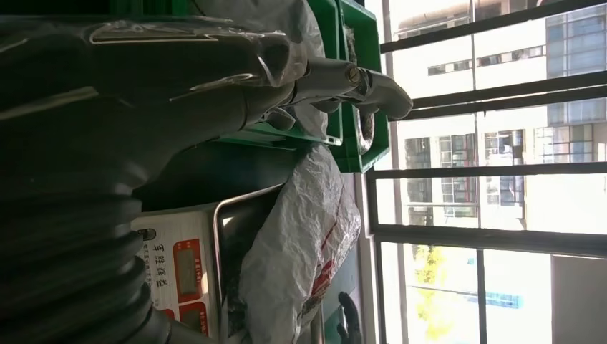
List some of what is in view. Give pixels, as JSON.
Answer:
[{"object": "package", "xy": [300, 244]}]

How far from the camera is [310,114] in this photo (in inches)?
18.02
